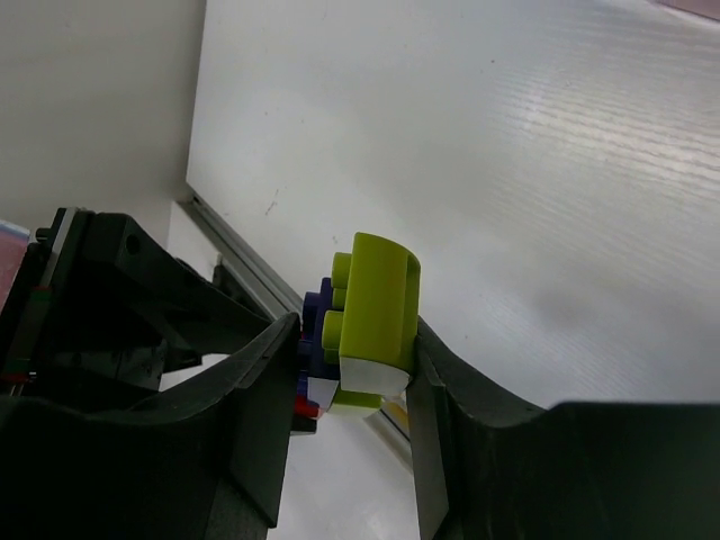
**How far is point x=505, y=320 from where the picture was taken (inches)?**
11.6 inches

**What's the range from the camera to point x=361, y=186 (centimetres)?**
39.3 centimetres

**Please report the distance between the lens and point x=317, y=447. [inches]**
18.4 inches

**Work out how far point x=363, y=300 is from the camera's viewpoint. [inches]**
4.2 inches

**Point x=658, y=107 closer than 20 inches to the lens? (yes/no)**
Yes

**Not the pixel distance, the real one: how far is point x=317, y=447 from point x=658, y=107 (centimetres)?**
41.9 centimetres

